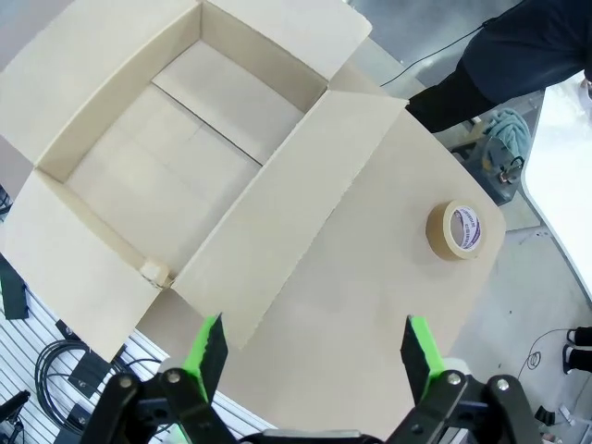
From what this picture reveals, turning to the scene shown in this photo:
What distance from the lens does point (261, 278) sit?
0.330m

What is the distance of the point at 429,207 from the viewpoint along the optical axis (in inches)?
22.77

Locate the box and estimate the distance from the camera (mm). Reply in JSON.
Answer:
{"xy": [177, 139], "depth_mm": 479}

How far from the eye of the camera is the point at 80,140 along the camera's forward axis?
395 millimetres

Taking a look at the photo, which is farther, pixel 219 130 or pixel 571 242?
pixel 571 242

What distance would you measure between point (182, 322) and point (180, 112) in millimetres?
326

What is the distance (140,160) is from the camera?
46.1 cm

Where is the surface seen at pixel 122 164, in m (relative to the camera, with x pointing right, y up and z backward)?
(-0.268, 0.103, -0.453)

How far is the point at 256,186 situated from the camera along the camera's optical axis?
1.306 feet

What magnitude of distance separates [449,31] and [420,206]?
2.066 meters

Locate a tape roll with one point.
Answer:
(455, 230)

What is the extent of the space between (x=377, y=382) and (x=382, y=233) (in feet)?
0.843

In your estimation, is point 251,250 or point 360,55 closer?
point 251,250

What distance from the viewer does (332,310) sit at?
0.509 metres

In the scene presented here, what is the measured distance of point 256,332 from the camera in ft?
1.562

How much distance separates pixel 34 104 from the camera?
0.988ft

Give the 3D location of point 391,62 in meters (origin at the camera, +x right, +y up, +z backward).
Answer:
(0.546, 0.975, -1.681)

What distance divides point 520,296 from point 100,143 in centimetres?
226.1

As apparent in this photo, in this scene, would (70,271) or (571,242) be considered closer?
(70,271)
